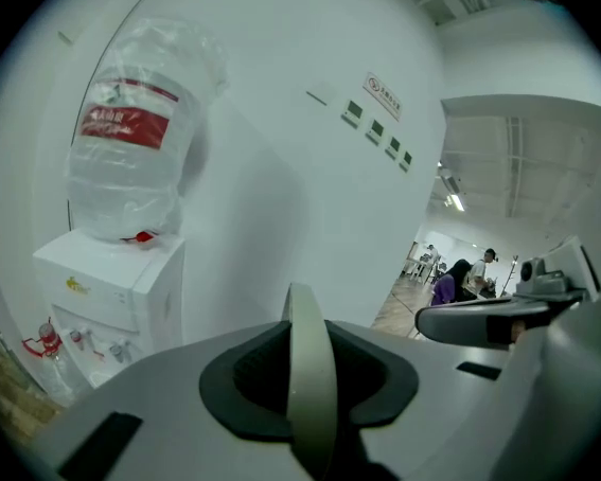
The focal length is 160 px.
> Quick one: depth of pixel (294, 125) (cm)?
Somewhere near 44.2cm.
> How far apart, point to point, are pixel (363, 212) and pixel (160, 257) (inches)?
Straight line: 27.3in.
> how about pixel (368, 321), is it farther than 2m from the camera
no
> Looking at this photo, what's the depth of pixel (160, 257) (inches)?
The camera is 10.7in from pixel (160, 257).
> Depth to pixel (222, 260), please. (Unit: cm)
Roughly 48.7cm from the viewpoint.
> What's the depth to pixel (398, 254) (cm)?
Its depth is about 86.9cm.
